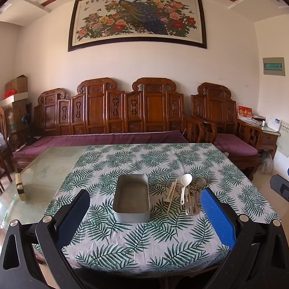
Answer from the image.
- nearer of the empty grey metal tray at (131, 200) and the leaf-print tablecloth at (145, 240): The leaf-print tablecloth
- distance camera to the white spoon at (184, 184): 21.9 in
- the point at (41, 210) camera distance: 15.2 in
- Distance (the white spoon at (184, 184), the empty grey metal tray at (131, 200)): 9.4 in
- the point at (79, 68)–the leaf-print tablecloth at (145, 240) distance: 73.0 in
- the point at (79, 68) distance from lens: 55.3 in
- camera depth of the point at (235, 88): 59.2 in
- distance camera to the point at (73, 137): 56.8 in
